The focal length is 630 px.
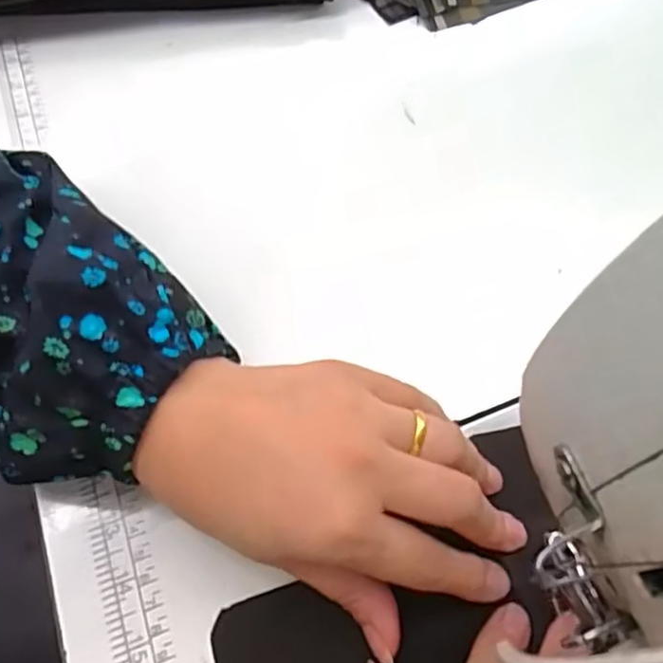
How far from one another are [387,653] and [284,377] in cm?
11.2

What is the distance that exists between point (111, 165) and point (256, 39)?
5.39 inches

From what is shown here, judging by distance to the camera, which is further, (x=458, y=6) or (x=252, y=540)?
(x=458, y=6)

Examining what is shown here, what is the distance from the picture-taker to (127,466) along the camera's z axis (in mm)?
248

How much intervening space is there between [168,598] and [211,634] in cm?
2.3

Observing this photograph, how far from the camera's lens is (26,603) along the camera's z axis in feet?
1.127

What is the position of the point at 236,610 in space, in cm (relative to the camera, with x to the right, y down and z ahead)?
(-3.9, 11.4, 26.6)

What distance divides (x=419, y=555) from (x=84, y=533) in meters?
0.146

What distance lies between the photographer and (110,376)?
0.241 metres

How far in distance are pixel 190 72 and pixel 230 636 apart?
0.333 metres

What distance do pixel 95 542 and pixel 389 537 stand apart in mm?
133

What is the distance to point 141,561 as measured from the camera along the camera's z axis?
0.904ft

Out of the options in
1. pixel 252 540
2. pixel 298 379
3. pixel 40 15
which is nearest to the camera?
pixel 252 540

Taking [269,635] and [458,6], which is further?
[458,6]

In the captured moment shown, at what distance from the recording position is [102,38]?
40.6cm

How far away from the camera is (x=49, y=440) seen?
9.57 inches

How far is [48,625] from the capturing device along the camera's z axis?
0.343m

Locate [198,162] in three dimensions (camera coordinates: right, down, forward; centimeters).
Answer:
(-9.7, -12.4, 46.0)

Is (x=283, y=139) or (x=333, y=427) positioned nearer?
(x=333, y=427)

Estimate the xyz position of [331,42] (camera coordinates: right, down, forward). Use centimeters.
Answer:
(0.0, -19.3, 41.1)

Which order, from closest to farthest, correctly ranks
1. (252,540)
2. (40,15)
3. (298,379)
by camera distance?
(252,540)
(298,379)
(40,15)

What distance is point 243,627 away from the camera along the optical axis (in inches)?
10.37

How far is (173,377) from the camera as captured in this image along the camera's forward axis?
9.78 inches
